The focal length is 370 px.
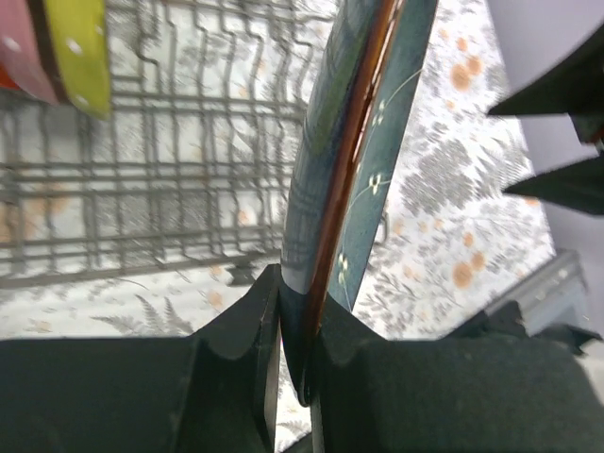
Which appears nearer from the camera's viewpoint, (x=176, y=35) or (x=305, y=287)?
(x=305, y=287)

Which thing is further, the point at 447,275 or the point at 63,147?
the point at 447,275

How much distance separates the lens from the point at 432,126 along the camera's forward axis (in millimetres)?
540

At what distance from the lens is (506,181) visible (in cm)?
60.4

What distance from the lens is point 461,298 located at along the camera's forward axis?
1.815 ft

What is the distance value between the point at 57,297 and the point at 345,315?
337 mm

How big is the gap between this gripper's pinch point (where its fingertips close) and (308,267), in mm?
68

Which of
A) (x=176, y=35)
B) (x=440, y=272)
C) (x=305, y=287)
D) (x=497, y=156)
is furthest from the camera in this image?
(x=497, y=156)

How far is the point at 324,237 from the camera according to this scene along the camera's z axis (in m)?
0.08

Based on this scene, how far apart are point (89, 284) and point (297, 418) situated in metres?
0.28

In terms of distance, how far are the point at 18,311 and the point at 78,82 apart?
0.709 ft

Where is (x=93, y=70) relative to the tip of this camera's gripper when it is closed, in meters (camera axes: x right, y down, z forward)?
(-0.124, -0.117, 0.078)

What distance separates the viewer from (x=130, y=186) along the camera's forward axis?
0.36 metres

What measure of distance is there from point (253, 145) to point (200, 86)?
0.08 metres

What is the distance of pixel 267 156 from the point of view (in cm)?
42.6

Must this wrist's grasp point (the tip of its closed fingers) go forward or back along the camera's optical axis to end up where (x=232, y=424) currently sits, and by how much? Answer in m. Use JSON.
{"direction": "back", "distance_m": 0.089}

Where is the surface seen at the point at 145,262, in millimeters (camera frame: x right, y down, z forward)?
(-149, 33, 368)

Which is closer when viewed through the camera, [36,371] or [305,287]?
[36,371]

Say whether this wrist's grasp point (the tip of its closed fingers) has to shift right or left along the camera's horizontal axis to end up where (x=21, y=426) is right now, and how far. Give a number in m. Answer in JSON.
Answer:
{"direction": "left", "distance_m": 0.021}

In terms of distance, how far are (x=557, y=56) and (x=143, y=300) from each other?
0.70m

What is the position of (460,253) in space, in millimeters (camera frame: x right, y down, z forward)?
(249, 35, 555)

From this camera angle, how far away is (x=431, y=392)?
31 millimetres

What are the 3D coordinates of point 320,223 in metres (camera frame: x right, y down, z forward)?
(0.005, -0.001, 0.077)

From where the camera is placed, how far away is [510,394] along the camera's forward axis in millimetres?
31

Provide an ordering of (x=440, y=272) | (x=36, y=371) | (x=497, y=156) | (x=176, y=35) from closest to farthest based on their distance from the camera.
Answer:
(x=36, y=371), (x=176, y=35), (x=440, y=272), (x=497, y=156)

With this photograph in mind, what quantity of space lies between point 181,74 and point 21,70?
182 millimetres

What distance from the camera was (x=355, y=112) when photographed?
7.4 cm
